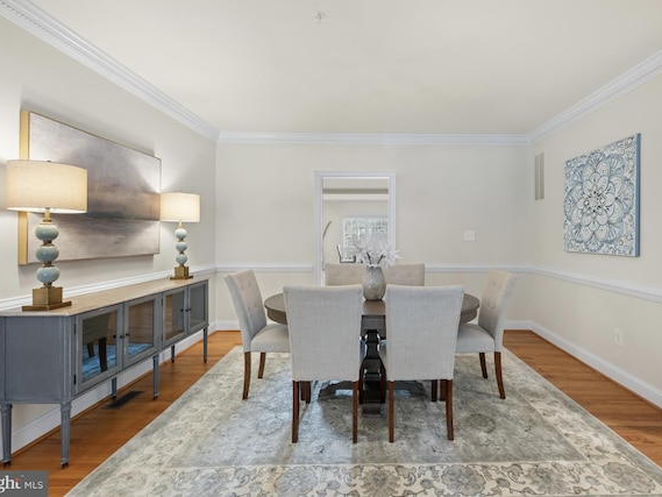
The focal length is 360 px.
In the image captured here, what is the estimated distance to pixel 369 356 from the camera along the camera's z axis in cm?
268

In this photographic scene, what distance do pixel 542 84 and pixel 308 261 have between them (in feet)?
10.00

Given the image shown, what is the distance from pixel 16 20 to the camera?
2.04 metres

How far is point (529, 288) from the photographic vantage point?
14.8ft

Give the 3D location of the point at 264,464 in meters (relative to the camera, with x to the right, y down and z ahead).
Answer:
(-0.35, 1.16, 1.94)

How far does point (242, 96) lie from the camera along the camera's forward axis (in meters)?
3.31

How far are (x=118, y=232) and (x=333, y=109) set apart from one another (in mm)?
2251

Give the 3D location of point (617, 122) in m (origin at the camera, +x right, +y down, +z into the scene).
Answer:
(2.40, -1.05, 2.95)

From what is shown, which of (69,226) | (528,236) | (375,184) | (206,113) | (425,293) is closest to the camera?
(425,293)

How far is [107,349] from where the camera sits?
2181mm

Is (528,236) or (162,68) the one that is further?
(528,236)

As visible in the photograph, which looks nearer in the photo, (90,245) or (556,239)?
(90,245)

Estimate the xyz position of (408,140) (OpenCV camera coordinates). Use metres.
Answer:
(0.99, -1.36, 4.49)

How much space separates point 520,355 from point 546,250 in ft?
4.37

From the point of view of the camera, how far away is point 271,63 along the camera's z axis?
8.74 feet

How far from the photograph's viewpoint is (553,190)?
13.0 feet

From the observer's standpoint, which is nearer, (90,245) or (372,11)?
(372,11)

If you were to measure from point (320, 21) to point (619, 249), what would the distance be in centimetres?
288

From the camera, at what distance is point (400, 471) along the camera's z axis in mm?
1842

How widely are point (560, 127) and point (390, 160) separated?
1.88 m

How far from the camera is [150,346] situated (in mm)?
2618

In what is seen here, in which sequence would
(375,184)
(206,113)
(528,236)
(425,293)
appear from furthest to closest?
1. (375,184)
2. (528,236)
3. (206,113)
4. (425,293)

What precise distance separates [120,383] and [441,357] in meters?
2.54
